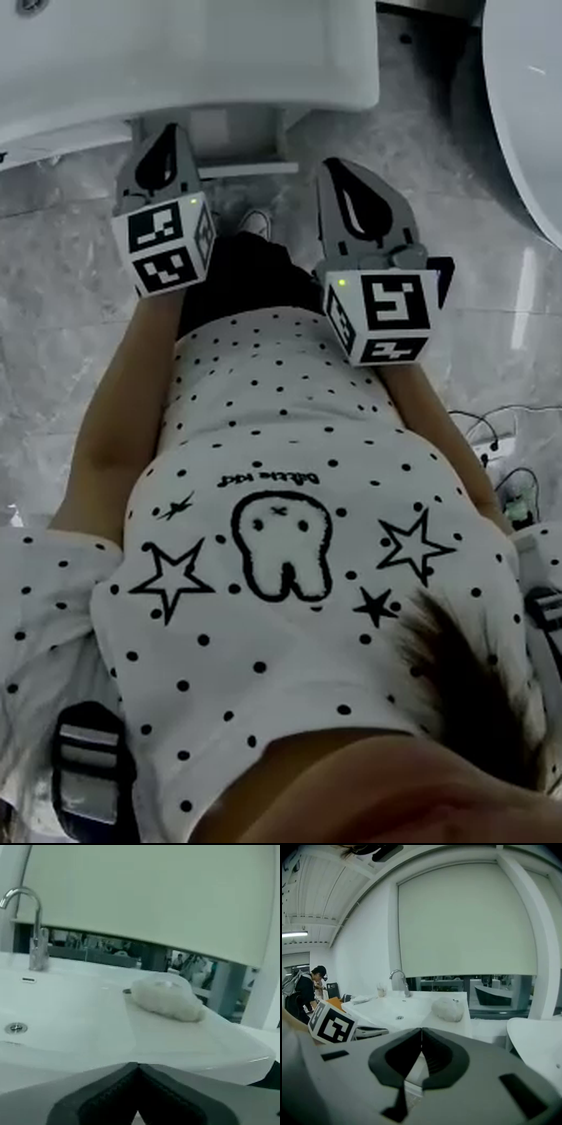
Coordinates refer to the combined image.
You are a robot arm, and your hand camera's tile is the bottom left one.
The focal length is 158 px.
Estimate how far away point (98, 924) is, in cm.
72.5
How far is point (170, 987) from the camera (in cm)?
36.7
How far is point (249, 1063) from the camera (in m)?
0.18
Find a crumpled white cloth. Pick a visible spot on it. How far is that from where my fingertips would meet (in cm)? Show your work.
Where the fingertips would meet: at (146, 1060), depth ≈ 11.0 cm
Crumpled white cloth: at (165, 998), depth ≈ 34.2 cm
Forward = object depth − fingertip depth = 34.2 − 11.0 = 23.2 cm
Right of the fingertips ≈ 5.9 cm
Down from the fingertips ≈ -2.9 cm
Total distance = √(forward² + right² + down²) = √(23.2² + 5.9² + (-2.9)²) = 24.1 cm
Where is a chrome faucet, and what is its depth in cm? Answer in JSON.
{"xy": [39, 951], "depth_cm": 45.5}
